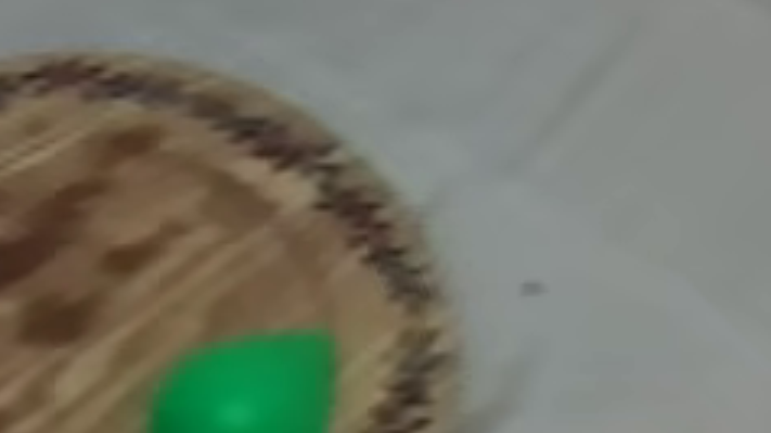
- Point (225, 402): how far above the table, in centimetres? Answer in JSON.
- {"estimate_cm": 5.7}
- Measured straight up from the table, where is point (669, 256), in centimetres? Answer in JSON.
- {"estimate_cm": 0.0}
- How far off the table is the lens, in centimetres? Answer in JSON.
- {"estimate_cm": 43.6}
